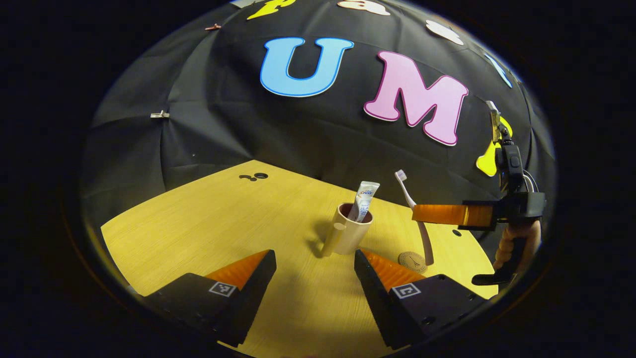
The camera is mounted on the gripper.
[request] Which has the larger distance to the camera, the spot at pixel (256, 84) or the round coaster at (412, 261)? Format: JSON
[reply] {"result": "spot at pixel (256, 84)"}
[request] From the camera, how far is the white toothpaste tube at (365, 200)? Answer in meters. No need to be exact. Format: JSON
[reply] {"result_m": 0.30}
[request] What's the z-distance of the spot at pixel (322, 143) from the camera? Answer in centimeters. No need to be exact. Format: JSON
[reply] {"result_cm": 54}
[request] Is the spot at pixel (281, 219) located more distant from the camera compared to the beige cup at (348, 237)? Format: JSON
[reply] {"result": true}
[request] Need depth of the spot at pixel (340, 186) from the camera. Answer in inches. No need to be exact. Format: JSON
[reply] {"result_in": 25}
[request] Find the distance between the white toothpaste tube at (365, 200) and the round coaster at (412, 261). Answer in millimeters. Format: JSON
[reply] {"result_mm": 226}
